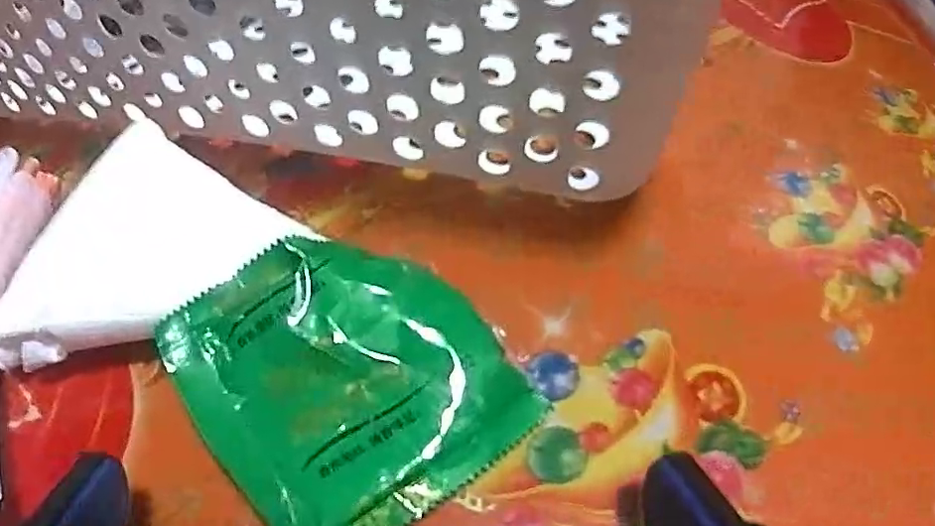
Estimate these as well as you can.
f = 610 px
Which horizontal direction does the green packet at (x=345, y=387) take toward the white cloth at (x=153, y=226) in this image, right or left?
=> left
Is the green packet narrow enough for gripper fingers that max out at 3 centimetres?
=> No
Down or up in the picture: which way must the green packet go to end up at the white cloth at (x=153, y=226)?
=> up
